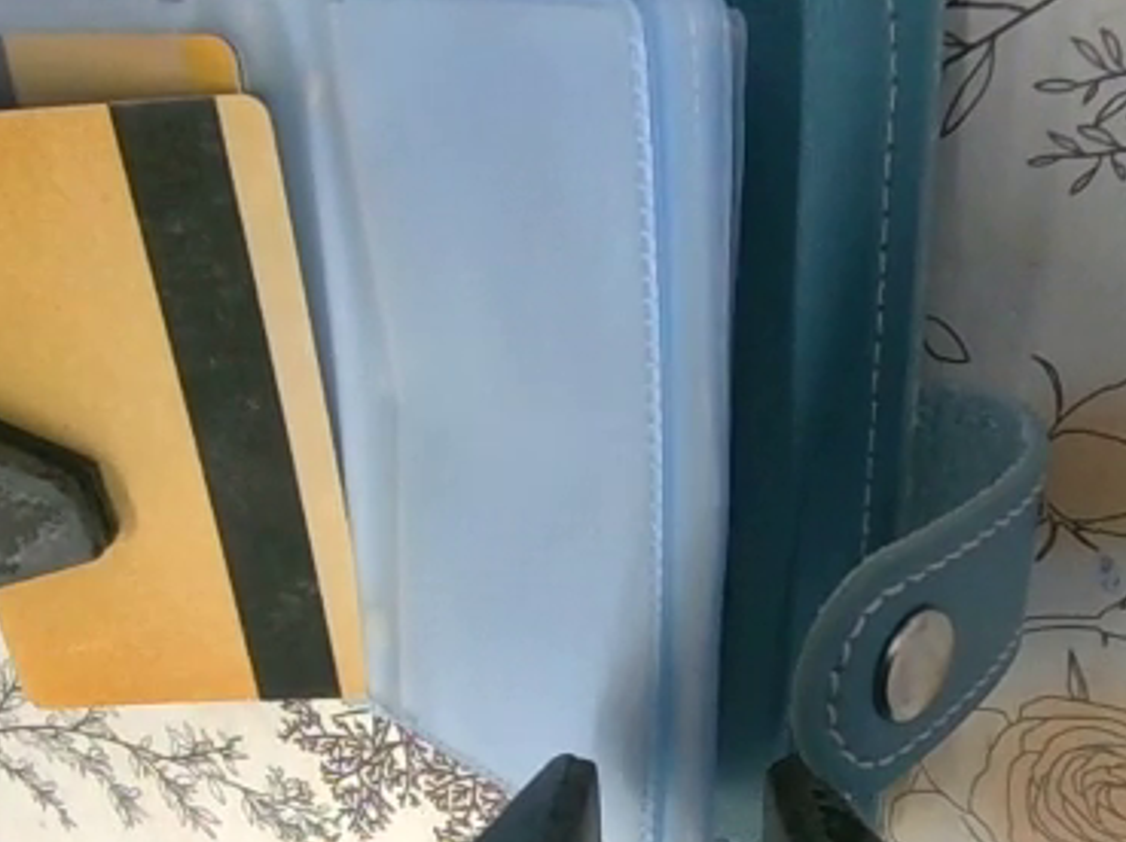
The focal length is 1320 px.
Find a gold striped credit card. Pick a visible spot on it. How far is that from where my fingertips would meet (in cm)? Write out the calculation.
Where the fingertips would meet: at (679, 784), depth ≈ 14.9 cm
Gold striped credit card: at (68, 233), depth ≈ 16.2 cm
Forward = object depth - fingertip depth = 16.2 - 14.9 = 1.3 cm
Right of the fingertips ≈ -7.6 cm
Down from the fingertips ≈ -6.6 cm
Distance = √(forward² + right² + down²) = √(1.3² + (-7.6)² + (-6.6)²) = 10.1 cm
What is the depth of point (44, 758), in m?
0.262
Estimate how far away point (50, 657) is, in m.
0.193
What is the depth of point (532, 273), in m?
0.139
